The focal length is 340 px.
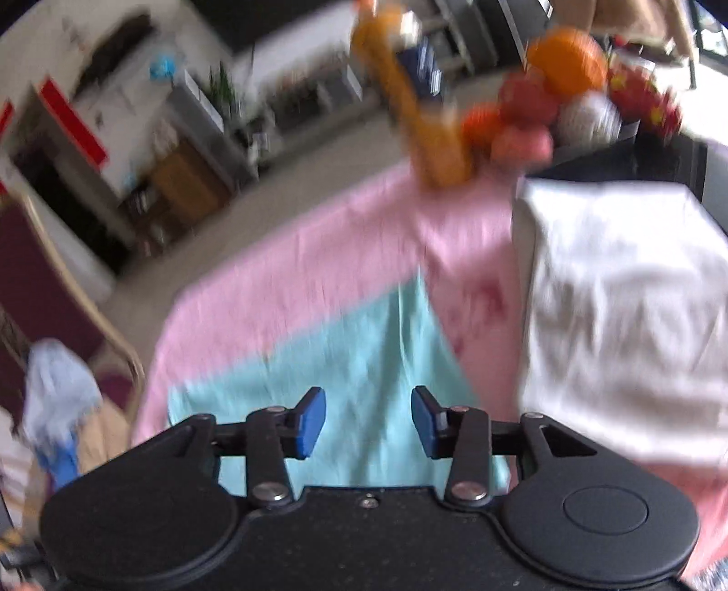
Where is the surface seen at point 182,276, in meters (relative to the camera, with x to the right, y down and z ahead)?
(-1.174, -0.240, 1.870)

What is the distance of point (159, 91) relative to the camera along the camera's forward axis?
1.664m

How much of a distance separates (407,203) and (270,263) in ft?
0.821

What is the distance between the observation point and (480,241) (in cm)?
36.5

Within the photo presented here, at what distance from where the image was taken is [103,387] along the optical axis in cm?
50.5

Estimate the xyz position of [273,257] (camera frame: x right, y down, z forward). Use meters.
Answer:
(-0.169, -0.099, 0.564)

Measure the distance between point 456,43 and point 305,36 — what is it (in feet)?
3.205

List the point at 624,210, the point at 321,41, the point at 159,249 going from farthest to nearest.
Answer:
the point at 159,249 > the point at 321,41 > the point at 624,210

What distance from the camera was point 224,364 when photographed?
44.3 centimetres

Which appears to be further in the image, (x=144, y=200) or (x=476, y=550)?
(x=144, y=200)

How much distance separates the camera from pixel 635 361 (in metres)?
0.177

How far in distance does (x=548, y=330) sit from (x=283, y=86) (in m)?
2.305

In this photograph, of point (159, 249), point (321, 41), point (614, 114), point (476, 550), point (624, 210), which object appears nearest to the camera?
point (476, 550)

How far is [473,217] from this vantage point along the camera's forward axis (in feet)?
1.298

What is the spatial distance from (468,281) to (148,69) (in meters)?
2.662

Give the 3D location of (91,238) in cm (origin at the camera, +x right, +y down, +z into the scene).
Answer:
(-320.1, -87.4, 282.1)

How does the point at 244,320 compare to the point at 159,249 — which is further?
the point at 159,249

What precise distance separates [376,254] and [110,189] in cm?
333.5

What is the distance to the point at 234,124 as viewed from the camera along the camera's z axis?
186.4 centimetres

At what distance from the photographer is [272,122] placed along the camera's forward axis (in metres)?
1.992

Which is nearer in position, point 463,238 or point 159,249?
point 463,238

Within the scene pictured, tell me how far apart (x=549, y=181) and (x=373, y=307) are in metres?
0.274

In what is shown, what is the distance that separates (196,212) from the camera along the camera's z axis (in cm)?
211.7
